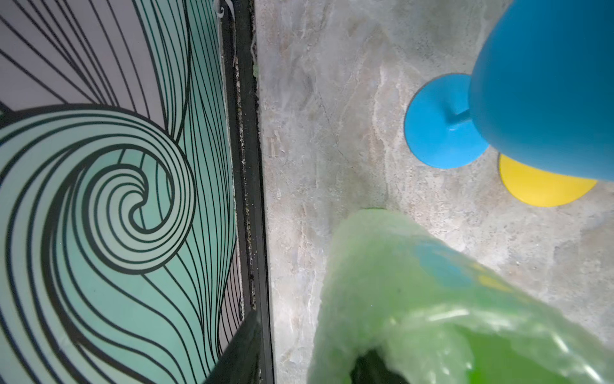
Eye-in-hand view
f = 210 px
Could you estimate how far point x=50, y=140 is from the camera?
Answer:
0.12 m.
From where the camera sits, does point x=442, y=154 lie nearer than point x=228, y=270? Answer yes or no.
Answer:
Yes.
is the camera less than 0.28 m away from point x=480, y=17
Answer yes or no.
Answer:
Yes.
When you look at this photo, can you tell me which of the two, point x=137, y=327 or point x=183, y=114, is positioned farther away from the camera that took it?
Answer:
Point x=183, y=114.
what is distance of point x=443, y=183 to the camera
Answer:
0.20 m.
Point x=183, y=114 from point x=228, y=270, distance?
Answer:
0.18 m.
